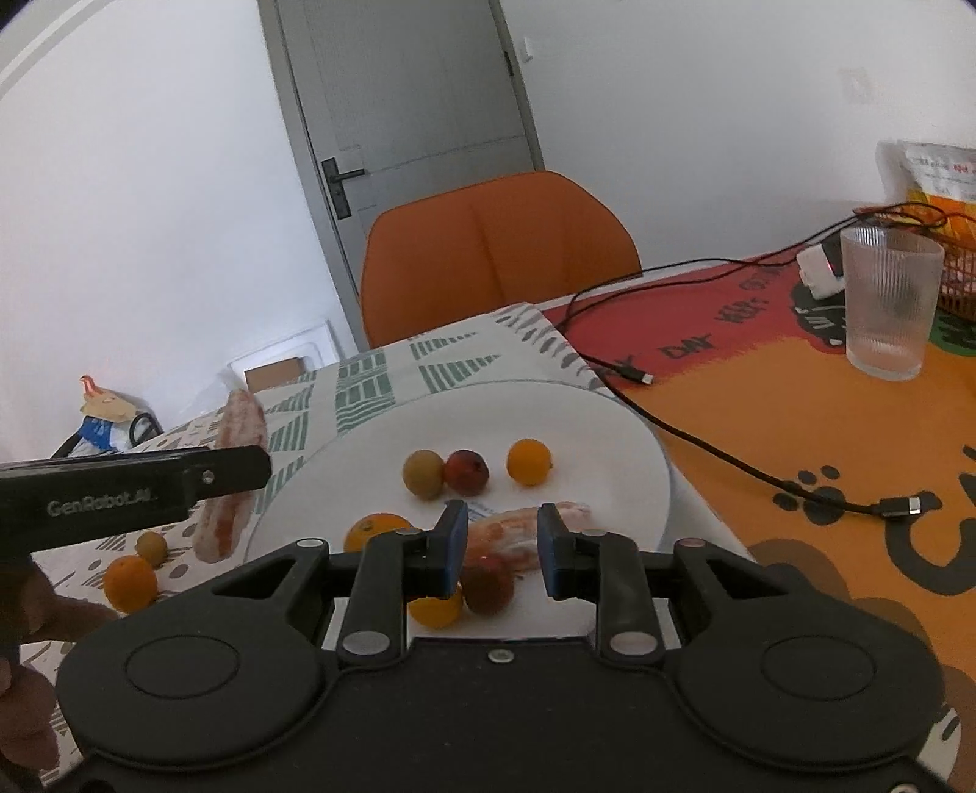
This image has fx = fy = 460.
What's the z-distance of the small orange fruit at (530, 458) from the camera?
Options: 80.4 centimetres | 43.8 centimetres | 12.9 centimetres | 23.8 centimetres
23.8 centimetres

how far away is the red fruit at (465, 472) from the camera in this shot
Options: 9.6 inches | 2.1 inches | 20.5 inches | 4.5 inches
9.6 inches

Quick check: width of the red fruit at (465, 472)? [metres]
0.025 metres

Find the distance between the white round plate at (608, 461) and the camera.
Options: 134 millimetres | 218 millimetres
218 millimetres

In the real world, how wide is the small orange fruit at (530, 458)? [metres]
0.024 metres

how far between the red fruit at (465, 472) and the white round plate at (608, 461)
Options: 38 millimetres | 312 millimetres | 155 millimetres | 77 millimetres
77 millimetres

